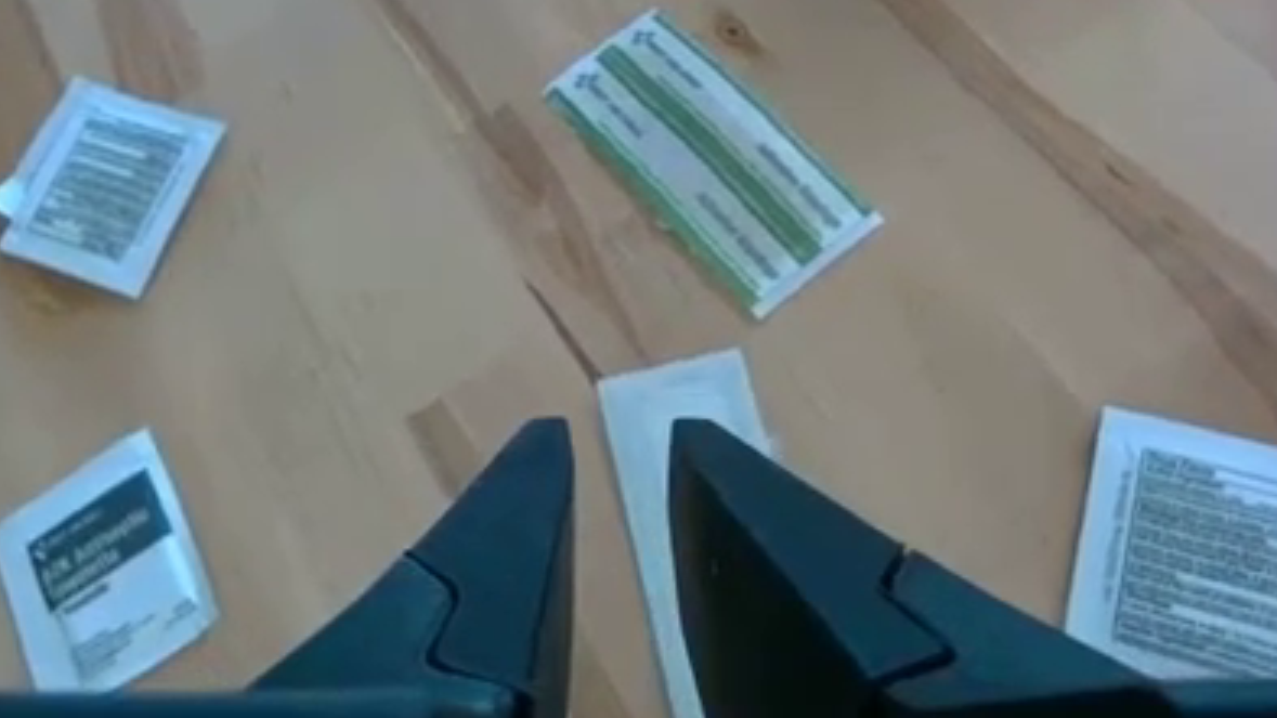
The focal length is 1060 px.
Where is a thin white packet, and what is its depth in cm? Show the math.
Location: (102, 573)
Edge pixels: (11, 602), (191, 536)
Span in the image = sqrt((191 - 11)^2 + (602 - 536)^2) = 192 px
Real span ≈ 5.0 cm
Distance = focal length * real span / span in the image = 1060 * 5.0 / 192 = 27.6 cm
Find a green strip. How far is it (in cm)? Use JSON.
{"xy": [680, 118], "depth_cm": 27.6}
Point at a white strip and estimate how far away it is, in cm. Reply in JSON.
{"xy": [693, 388], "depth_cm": 24.8}
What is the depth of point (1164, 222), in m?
0.240
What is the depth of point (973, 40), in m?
0.268
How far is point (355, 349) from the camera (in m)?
0.271
